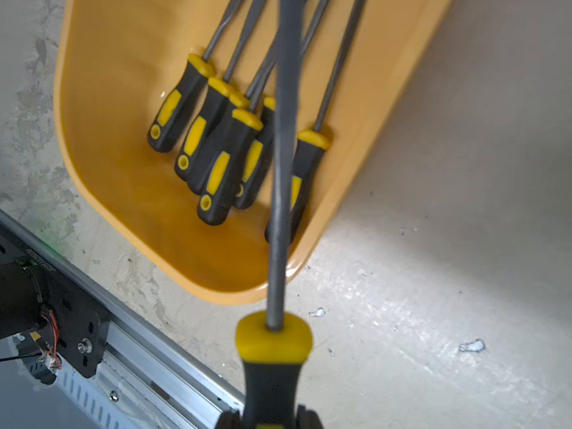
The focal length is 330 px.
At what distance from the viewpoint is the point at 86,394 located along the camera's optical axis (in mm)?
304

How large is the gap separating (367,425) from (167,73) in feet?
0.797

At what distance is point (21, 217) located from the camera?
327 millimetres

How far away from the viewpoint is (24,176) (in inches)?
12.48

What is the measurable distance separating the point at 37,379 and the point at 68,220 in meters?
0.171

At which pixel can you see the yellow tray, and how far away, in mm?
(108, 103), 205 mm

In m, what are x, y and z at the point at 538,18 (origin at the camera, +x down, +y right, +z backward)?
(-0.074, 0.102, -0.148)

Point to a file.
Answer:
(274,339)

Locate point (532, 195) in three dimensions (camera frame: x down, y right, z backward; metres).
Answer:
(-0.007, 0.107, -0.153)

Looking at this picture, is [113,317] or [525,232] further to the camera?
[113,317]

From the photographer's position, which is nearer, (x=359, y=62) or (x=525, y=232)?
(x=525, y=232)

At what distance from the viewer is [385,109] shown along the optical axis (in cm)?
11.5

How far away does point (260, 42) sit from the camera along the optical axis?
196mm

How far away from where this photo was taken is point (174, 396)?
0.847 feet

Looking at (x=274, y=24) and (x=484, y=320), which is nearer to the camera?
(x=484, y=320)

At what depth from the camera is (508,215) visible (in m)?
0.157

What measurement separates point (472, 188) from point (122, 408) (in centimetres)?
31.7

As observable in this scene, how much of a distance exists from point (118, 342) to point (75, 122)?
182mm

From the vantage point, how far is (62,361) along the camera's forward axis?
12.32 inches
